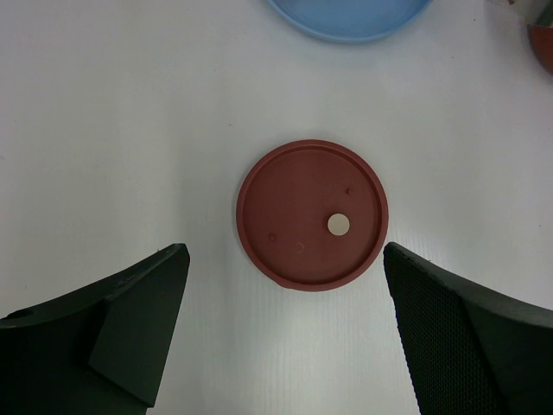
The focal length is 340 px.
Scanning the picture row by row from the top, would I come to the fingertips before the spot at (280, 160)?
no
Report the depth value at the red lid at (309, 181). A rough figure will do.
33cm
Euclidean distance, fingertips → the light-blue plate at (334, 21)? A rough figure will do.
30cm
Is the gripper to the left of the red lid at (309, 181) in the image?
yes
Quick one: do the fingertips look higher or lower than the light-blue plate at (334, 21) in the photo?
lower
